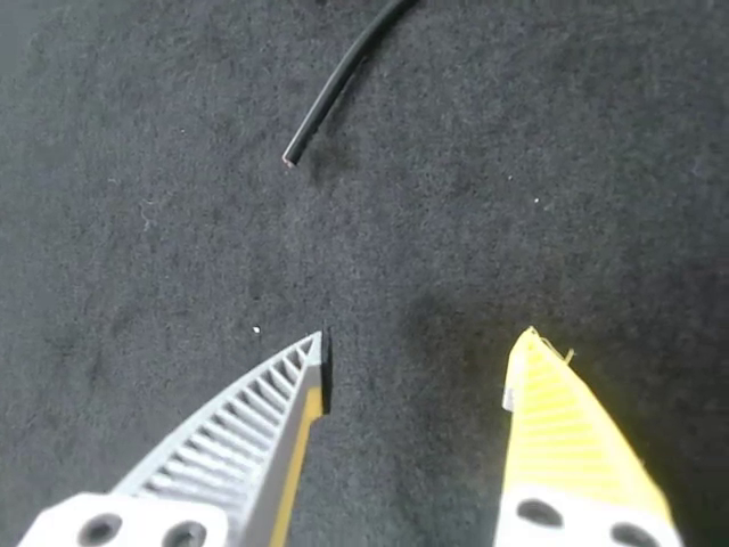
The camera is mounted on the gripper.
Q: Depth ordering question: the spot at x=513, y=62 in front of the spot at x=129, y=261 relative to the camera? Reply YES or NO.
A: YES
Q: Depth ordering question: the spot at x=456, y=375 in front of the spot at x=139, y=131 relative to the camera? Reply YES or NO.
A: YES
Q: Depth ordering question: the spot at x=100, y=468 in front of the spot at x=362, y=288 relative to the camera? Reply YES or NO.
A: NO
Q: How far away from the viewer does the spot at x=286, y=82 sit in metres?
A: 0.175 metres
